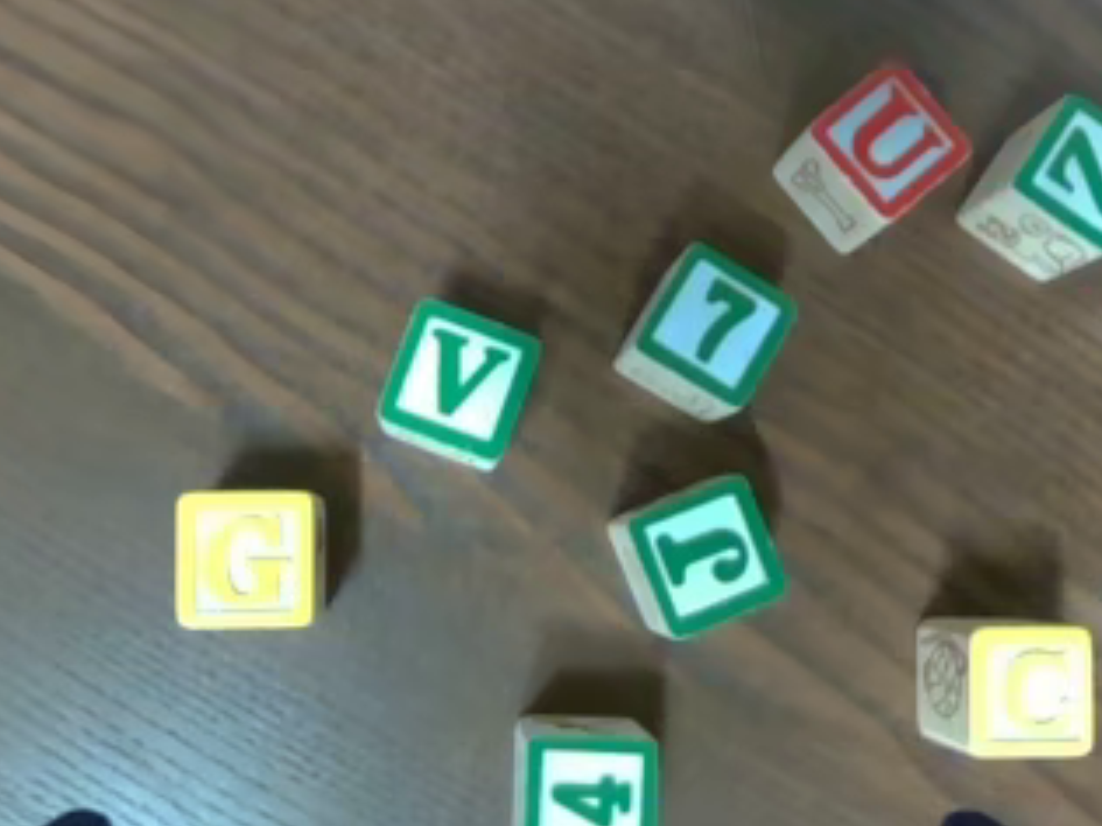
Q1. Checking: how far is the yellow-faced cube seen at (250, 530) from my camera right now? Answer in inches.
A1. About 10.0 in

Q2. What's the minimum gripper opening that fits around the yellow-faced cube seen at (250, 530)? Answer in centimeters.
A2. About 3.2 cm

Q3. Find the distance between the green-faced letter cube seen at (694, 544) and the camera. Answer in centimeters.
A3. About 26.0 cm

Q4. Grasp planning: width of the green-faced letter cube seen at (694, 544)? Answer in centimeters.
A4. About 3.4 cm

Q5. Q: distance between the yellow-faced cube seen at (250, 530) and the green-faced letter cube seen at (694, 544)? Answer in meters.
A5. About 0.100 m

